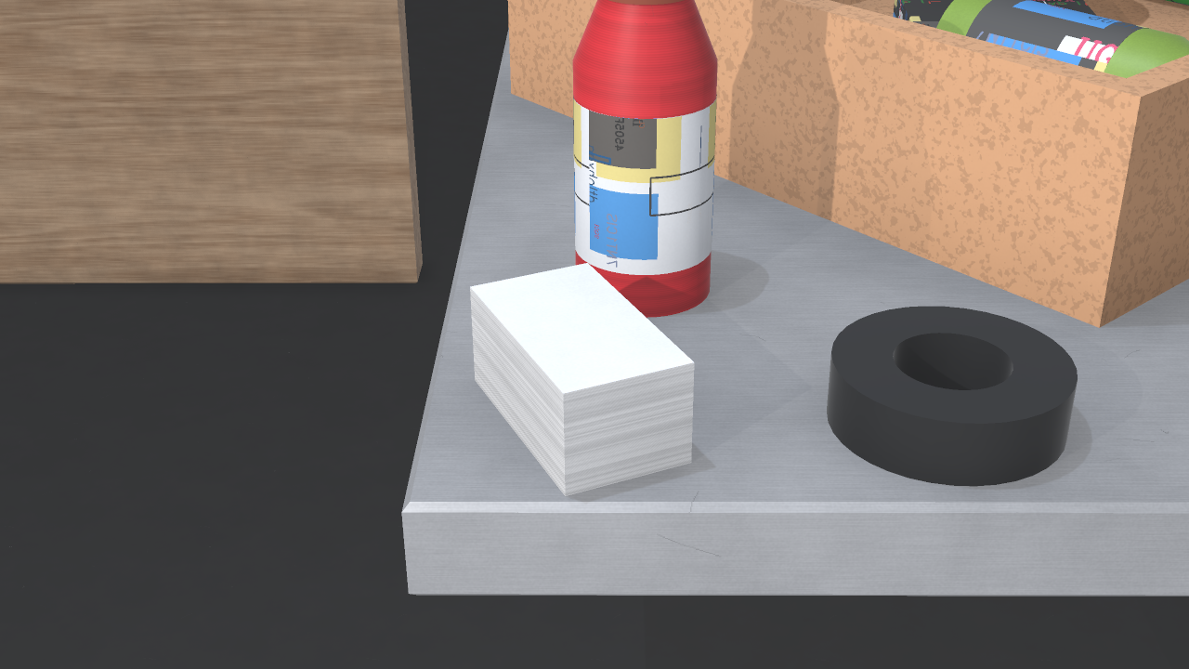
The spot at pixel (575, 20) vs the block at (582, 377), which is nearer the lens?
block at (582, 377)
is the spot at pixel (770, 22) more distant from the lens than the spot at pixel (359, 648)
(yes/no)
No.
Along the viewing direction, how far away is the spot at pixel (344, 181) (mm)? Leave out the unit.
2290
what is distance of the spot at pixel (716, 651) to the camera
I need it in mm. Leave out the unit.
1570
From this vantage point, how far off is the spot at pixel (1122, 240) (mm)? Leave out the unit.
439
